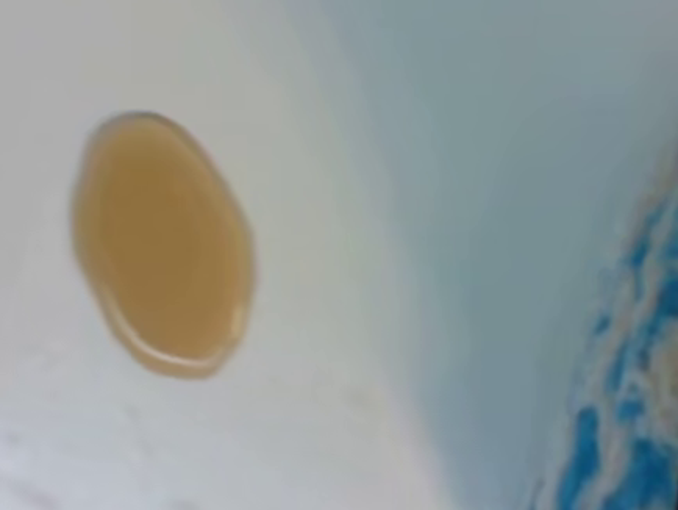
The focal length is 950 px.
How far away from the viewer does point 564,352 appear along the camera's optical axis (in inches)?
7.92

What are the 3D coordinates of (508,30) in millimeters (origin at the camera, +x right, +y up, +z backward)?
(35, 47, -199)

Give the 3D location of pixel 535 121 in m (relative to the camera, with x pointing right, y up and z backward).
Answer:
(0.041, 0.028, -0.198)

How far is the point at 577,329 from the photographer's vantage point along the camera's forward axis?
20.0cm

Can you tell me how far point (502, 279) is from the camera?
0.205 meters

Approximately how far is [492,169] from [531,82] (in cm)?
2.0

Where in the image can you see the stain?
[163,243]

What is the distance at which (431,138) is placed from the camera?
0.206 m

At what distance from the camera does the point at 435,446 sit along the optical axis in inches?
8.43

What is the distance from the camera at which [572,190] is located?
0.197 metres

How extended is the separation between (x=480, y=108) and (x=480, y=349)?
52mm

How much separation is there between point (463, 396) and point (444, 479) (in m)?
0.020

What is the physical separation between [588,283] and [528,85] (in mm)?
43

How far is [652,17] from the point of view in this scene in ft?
0.624

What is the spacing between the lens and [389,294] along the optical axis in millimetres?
214
